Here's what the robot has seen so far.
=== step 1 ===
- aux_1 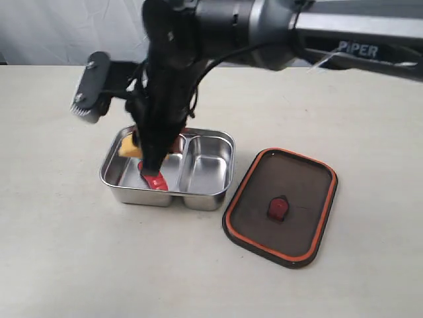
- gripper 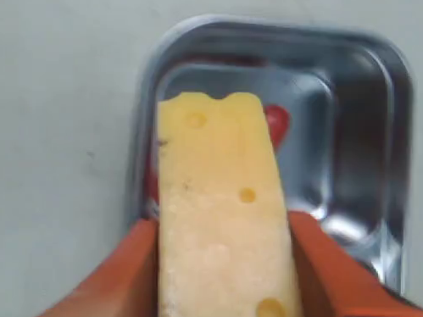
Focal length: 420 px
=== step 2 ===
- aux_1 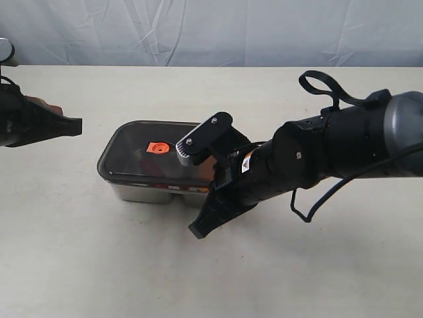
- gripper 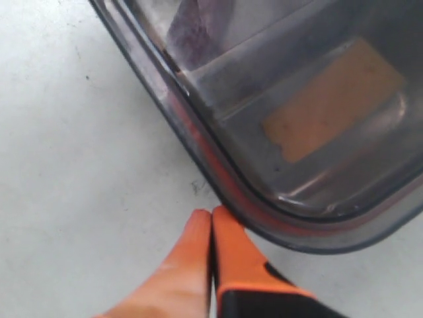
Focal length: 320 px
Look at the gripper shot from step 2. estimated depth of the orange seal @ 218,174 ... 11.5 cm
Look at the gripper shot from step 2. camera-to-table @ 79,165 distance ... 19.1 cm
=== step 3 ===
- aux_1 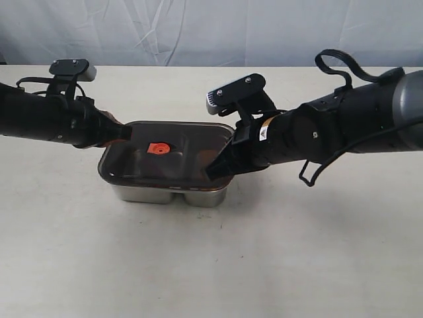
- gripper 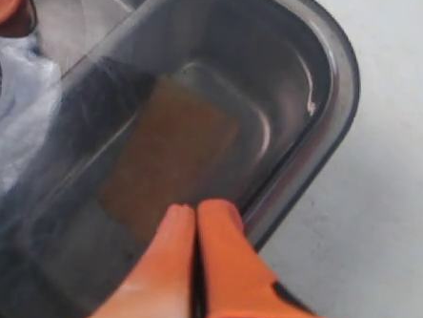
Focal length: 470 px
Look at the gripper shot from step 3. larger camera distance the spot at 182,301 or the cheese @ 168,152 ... the cheese @ 168,152
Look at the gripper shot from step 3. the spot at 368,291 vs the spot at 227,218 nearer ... the spot at 227,218
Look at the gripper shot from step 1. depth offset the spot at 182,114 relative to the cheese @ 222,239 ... 2.1 cm
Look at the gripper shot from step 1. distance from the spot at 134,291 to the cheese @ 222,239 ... 2.5 cm
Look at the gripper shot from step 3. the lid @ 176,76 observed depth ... 22.5 cm
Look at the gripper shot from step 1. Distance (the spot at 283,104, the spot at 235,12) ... 6.5 cm
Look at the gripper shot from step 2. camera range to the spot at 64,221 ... 18.5 cm
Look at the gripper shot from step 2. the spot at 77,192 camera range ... 18.8 cm
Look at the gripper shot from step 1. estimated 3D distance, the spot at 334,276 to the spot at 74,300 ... 5.0 cm
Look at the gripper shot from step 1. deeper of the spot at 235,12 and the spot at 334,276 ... the spot at 235,12
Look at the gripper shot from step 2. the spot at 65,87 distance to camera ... 20.1 cm
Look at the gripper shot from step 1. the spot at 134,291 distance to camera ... 8.7 cm
